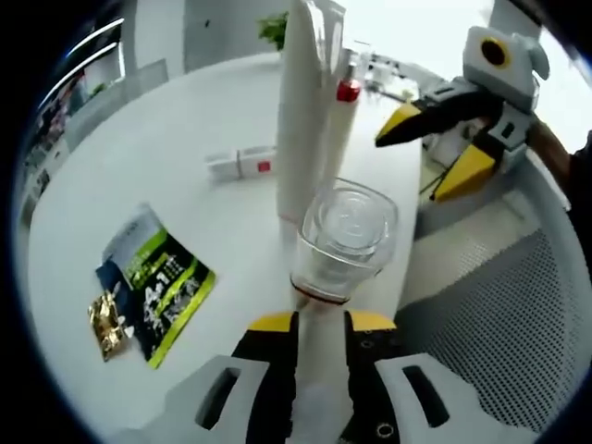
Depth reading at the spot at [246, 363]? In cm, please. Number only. 5.9
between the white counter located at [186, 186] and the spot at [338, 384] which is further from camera white counter located at [186, 186]
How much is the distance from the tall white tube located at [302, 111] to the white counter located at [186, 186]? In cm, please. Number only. 19.7
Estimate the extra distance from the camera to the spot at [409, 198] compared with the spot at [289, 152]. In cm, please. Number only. 14.0
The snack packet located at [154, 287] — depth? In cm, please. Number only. 13.1
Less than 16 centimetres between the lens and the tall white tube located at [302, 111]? Yep.
